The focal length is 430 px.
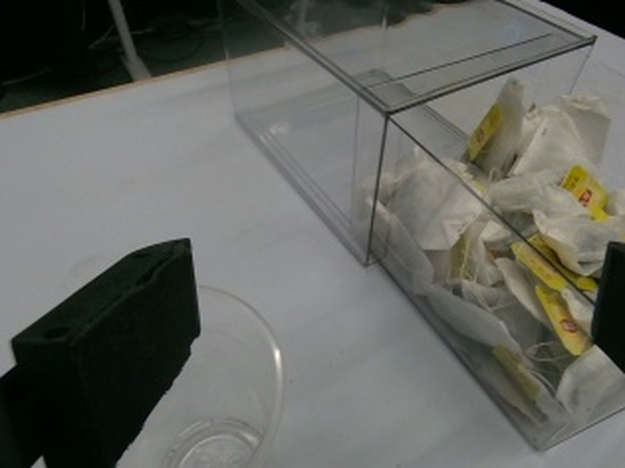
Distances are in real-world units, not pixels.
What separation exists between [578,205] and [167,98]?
334mm

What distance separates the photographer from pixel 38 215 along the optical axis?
29.5 cm

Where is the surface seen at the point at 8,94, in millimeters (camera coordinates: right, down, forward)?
(-1019, -473, 1549)

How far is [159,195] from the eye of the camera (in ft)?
1.008

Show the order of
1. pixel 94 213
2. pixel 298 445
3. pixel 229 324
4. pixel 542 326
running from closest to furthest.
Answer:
pixel 229 324, pixel 542 326, pixel 298 445, pixel 94 213

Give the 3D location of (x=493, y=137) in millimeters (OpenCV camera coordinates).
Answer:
(107, -57, 245)

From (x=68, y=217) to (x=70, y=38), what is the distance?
54.76 inches

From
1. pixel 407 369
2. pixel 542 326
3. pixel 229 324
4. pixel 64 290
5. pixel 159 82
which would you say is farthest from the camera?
pixel 159 82

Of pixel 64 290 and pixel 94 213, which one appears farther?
pixel 94 213

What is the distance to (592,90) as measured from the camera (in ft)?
0.781

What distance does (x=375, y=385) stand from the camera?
0.215m

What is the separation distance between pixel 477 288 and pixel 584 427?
7.8 cm

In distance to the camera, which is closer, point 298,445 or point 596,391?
point 596,391

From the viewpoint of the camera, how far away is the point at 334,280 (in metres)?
0.259

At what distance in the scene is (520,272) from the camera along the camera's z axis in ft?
0.616

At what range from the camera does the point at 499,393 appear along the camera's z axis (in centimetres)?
20.1

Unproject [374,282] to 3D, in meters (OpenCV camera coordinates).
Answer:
(0.037, 0.029, 0.257)

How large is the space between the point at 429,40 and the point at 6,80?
1755 mm

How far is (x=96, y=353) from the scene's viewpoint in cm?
6.5

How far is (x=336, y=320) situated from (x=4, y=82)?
1826mm

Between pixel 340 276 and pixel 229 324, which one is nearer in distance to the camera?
pixel 229 324

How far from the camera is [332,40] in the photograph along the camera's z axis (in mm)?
362

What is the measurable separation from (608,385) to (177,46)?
1.960m
